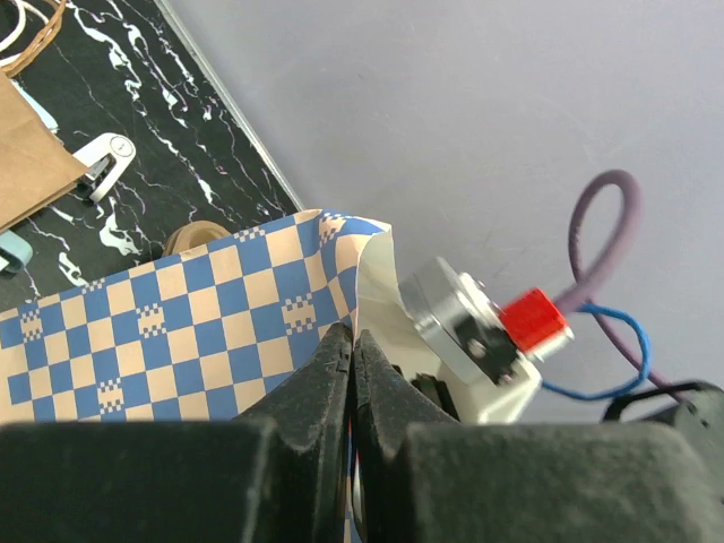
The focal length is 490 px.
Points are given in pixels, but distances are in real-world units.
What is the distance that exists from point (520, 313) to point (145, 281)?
0.487ft

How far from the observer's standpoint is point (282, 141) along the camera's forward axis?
65.6cm

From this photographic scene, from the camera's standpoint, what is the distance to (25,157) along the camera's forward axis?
0.347 metres

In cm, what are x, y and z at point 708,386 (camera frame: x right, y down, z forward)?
(13.0, 4.3, 18.1)

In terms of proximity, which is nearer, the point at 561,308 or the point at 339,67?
the point at 561,308

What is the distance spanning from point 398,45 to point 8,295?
0.444 metres

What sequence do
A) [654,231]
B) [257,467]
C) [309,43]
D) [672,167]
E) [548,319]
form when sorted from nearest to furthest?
1. [257,467]
2. [548,319]
3. [672,167]
4. [654,231]
5. [309,43]

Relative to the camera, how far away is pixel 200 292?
0.192m

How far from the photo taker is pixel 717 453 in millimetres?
163

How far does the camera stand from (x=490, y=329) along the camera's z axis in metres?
0.176

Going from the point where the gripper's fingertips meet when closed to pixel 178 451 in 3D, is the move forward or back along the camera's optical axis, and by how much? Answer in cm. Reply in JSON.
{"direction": "back", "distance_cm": 11.8}

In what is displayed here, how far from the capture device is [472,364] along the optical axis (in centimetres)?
18.1

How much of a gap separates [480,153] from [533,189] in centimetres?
7.3

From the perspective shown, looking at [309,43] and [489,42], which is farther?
[309,43]

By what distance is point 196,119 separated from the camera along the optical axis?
56.1cm

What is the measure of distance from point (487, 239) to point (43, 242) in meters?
0.474

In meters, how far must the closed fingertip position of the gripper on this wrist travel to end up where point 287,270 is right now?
0.045

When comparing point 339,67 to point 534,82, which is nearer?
point 534,82

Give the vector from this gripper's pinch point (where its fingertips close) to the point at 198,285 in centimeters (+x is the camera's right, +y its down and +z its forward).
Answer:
(-6.1, -1.4, 4.3)

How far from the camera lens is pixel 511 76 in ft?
1.670

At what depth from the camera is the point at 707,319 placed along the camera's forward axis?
56.2cm

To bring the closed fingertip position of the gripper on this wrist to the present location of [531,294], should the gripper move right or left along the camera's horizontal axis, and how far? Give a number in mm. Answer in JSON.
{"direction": "right", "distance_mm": 62}

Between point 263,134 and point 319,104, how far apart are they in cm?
9.1

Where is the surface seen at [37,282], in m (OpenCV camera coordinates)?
(-0.256, 0.008, 0.381)

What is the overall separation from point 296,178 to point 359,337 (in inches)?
22.35

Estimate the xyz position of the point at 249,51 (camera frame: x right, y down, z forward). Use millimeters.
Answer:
(-141, -275, 611)

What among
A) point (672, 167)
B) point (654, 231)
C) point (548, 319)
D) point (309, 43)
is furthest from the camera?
point (309, 43)
